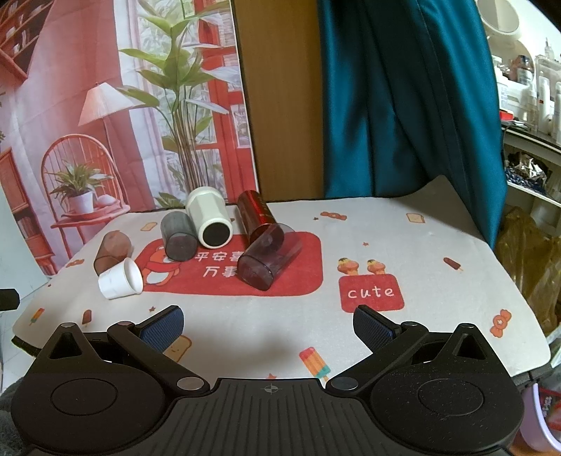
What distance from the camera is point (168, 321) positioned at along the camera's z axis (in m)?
0.110

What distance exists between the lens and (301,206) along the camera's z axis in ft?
1.989

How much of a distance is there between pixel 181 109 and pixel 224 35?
0.275m

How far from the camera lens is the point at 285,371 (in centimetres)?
27.2

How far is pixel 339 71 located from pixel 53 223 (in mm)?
1216

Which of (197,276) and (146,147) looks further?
(146,147)

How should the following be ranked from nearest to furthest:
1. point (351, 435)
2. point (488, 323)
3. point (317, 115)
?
point (351, 435)
point (488, 323)
point (317, 115)

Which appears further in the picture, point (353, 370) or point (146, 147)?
point (146, 147)

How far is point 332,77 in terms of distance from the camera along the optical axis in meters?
0.456

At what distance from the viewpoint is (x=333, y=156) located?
0.571m

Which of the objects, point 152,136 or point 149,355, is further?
point 152,136

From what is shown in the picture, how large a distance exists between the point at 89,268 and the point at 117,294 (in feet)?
0.604

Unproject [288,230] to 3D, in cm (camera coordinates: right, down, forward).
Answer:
(2.8, -2.2, 41.7)

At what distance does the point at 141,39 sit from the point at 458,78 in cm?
84.0

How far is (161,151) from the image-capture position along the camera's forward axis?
775 mm

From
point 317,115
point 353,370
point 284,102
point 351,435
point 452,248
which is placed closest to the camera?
point 351,435

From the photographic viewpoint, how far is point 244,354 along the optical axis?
0.976 feet

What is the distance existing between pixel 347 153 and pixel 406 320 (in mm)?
400

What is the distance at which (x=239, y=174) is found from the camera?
2.759 ft

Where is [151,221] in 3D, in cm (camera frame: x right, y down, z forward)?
(-31.8, -6.1, 64.8)

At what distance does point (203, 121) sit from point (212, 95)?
0.089 meters

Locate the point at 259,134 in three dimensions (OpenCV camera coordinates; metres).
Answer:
(-0.036, -0.334, 0.747)

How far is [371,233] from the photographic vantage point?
480mm
